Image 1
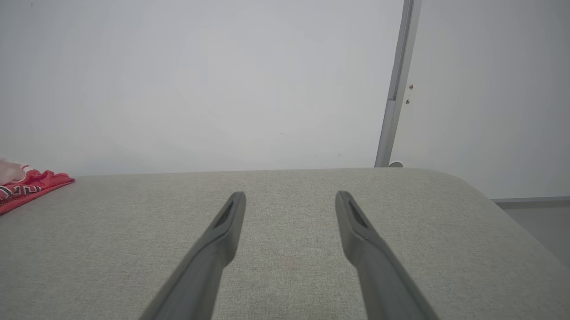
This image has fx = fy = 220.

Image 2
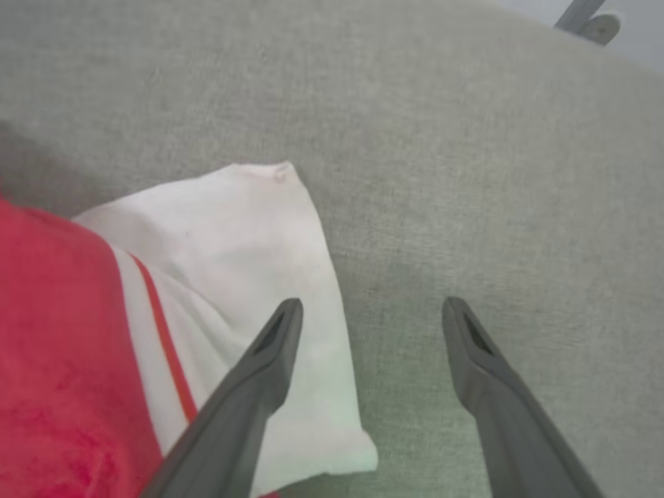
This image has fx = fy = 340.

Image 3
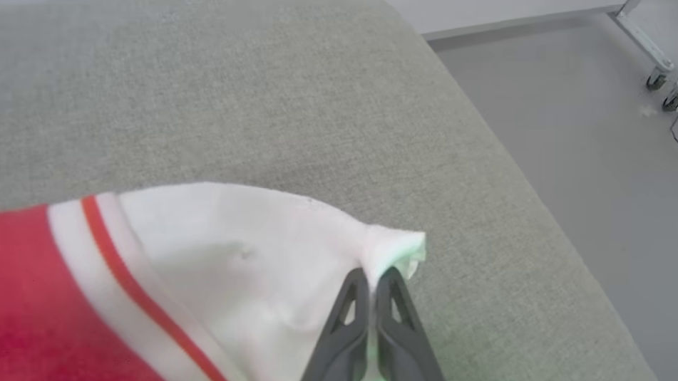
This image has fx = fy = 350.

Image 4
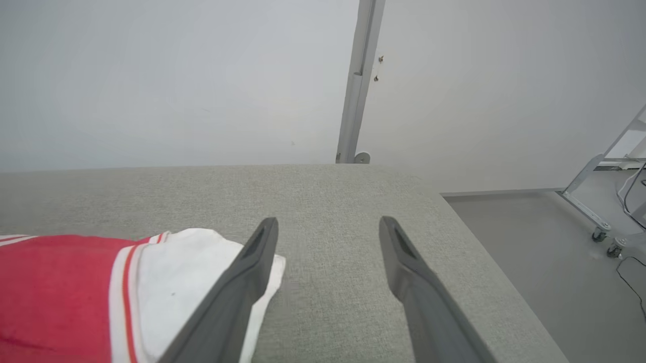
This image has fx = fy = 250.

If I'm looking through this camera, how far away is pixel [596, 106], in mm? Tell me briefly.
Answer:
701 millimetres.
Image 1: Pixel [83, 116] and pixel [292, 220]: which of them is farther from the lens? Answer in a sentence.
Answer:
Pixel [83, 116], it's more distant.
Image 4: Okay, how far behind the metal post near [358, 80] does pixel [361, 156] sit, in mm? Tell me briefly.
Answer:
Looks like 132 millimetres.
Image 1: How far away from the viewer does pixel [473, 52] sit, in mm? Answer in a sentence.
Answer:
The depth is 514 millimetres.
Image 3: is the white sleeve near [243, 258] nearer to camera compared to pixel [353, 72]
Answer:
Yes.
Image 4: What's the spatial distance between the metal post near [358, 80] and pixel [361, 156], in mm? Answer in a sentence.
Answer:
I get 194 millimetres.
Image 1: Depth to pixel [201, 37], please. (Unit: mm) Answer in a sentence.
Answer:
It's 467 millimetres away.
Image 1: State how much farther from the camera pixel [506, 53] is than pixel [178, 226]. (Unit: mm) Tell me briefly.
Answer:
Around 214 millimetres deeper.
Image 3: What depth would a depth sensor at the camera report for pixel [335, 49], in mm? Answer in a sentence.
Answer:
It's 229 millimetres away.
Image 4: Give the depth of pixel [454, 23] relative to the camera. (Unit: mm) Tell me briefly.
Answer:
492 millimetres from the camera.
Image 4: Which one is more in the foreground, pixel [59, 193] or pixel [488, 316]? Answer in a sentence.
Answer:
That would be pixel [488, 316].
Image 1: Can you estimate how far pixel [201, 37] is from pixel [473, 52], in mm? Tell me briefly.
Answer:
Close to 636 millimetres.
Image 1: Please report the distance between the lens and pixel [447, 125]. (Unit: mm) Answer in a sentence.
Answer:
I'd estimate 594 millimetres.
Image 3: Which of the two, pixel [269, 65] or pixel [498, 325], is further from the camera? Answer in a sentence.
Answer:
The farther one is pixel [269, 65].
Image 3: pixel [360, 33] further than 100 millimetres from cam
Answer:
Yes.
